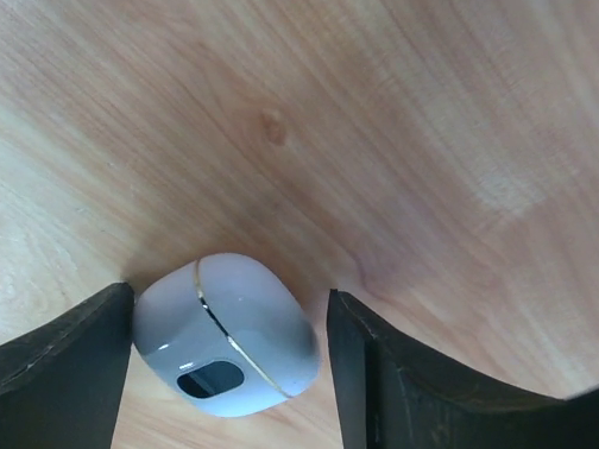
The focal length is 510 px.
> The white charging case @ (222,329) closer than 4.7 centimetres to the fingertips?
yes
